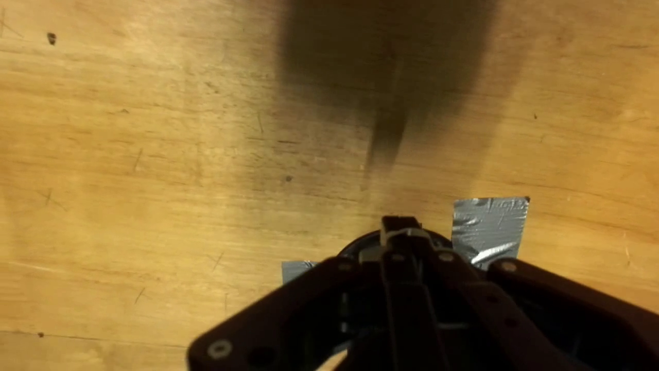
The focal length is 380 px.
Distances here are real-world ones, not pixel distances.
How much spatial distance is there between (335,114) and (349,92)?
0.015 meters

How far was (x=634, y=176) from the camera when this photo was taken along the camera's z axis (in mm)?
239

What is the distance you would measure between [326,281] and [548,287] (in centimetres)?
6.4

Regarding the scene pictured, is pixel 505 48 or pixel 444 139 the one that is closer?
pixel 505 48

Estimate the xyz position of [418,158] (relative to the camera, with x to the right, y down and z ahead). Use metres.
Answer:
(0.053, -0.018, 0.231)

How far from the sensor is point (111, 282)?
273 millimetres

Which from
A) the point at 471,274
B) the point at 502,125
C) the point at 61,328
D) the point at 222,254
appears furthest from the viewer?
the point at 61,328

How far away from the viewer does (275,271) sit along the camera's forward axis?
271 mm

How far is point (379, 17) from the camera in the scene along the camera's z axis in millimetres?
192

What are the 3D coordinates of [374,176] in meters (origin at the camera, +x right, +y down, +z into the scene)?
(0.027, -0.007, 0.236)

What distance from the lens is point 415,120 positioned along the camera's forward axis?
219mm

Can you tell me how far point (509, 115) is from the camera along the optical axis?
21.8cm

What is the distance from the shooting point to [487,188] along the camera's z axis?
24.2cm

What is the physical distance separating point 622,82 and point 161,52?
0.251 metres

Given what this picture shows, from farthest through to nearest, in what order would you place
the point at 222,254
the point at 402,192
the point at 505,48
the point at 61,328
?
the point at 61,328
the point at 222,254
the point at 402,192
the point at 505,48

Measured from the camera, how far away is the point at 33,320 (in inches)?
11.37

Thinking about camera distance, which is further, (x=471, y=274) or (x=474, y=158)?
(x=474, y=158)

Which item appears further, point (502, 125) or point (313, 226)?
point (313, 226)

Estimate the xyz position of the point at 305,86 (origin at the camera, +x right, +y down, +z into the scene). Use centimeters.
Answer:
(-1.4, -5.6, 20.8)

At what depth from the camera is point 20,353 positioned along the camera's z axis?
1.001 feet

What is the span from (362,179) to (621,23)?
15.7 centimetres

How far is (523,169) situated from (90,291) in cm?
31.1

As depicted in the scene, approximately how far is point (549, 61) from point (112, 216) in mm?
278
